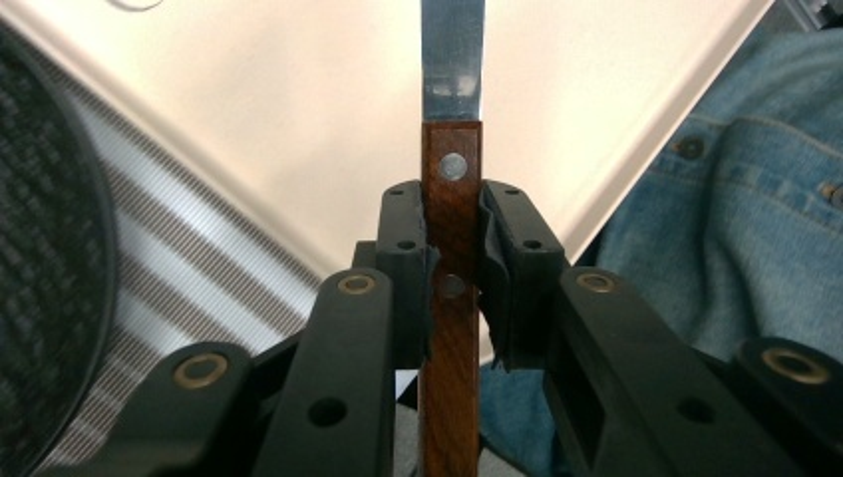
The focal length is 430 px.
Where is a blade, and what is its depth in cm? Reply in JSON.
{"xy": [460, 72], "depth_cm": 9.8}
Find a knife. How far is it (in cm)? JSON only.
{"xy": [440, 396], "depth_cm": 10.6}
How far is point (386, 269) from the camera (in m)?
0.08
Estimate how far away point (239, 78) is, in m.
0.17
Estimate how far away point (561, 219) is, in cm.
20.7
